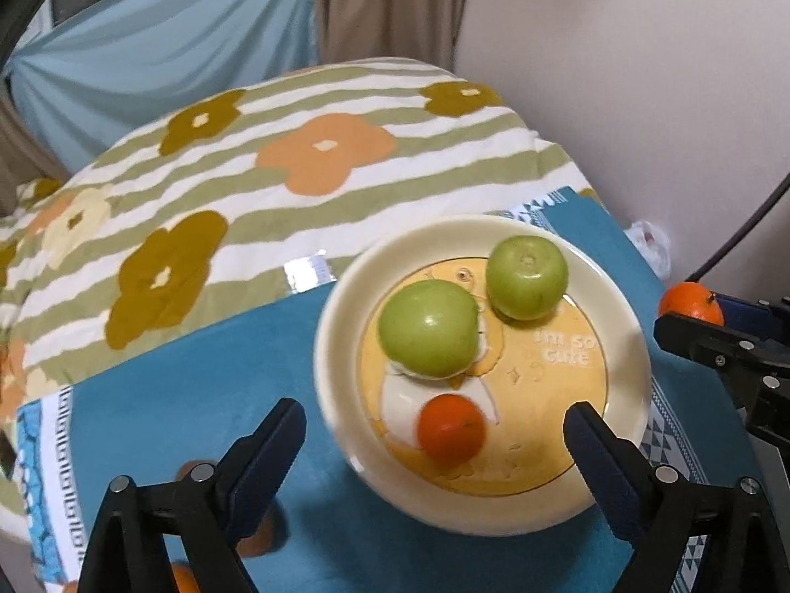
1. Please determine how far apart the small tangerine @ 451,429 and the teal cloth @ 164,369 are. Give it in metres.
0.210 m
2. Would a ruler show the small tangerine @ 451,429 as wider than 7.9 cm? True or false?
false
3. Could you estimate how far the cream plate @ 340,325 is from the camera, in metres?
0.185 m
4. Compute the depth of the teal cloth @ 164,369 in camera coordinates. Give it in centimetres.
18.5 cm
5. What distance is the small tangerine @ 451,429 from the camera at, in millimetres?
154 mm
